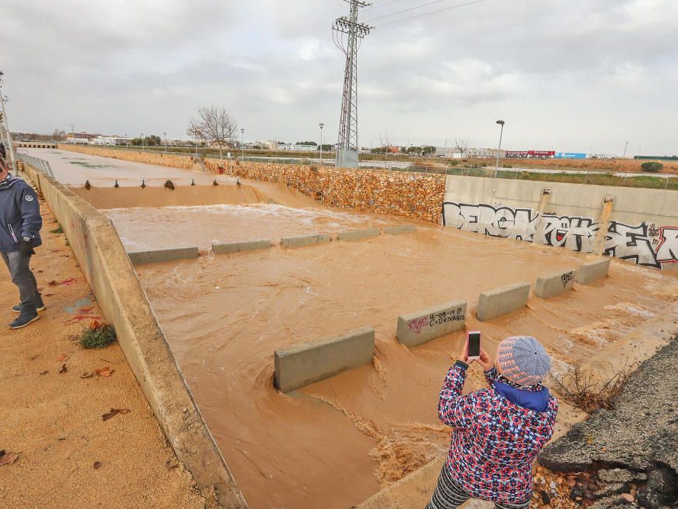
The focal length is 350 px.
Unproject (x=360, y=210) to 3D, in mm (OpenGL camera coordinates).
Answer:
(1513, 3166, -25214)

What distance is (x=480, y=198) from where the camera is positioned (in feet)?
63.9

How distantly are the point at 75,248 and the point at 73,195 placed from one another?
2.26 m

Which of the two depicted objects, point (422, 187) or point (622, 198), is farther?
point (422, 187)

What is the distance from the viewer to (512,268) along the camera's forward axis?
44.9ft

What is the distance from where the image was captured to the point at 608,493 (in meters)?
3.22

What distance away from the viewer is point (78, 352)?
13.3 feet

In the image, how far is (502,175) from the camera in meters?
20.1

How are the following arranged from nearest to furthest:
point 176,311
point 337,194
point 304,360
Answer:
point 304,360, point 176,311, point 337,194

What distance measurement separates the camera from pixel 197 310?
851 cm

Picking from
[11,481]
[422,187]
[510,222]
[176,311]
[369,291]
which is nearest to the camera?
[11,481]

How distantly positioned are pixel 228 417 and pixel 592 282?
12.6 m

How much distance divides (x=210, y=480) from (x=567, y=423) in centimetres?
406

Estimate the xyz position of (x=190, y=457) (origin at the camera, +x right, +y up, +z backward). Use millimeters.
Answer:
(-1114, -1518, -2638)

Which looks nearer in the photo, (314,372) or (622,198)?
(314,372)

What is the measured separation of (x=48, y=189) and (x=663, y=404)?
1670 cm

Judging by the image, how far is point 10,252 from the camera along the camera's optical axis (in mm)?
4432

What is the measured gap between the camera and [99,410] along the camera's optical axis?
126 inches

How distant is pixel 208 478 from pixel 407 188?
21.5 metres

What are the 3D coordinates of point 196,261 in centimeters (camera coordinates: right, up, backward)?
(-491, -23, -1213)

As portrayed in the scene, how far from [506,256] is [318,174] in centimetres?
1625

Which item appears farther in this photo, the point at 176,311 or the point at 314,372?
the point at 176,311

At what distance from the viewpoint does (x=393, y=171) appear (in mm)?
23386
